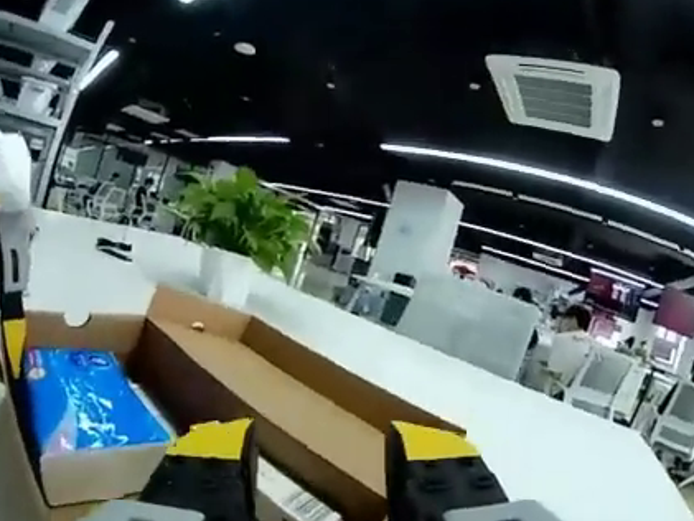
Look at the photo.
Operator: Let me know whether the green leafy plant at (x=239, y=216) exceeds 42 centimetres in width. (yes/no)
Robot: no
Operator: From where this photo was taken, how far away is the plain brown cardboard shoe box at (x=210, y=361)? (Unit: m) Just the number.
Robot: 0.289
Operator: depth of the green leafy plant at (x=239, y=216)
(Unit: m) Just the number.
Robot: 0.786
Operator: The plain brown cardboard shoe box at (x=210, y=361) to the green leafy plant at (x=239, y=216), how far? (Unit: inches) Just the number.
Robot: 21.3
